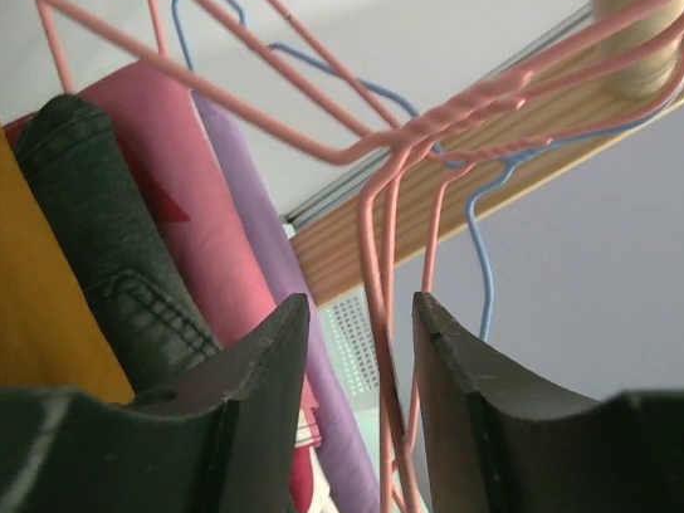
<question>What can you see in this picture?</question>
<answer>Pink and blue hangers hang from a wooden rod, with yellow, dark, pink and purple clothes on the left and two black gripper fingers in front.</answer>
<question>What's the range from the camera to the spot at pixel (529, 289)?</question>
<answer>~84.7 cm</answer>
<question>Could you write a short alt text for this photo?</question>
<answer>A dark gripper reaches toward pink hangers beside a row of colourful hanging clothes.</answer>
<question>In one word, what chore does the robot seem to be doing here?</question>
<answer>Laundry</answer>
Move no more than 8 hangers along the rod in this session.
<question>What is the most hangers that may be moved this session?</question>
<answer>At most 8 hangers may be moved.</answer>
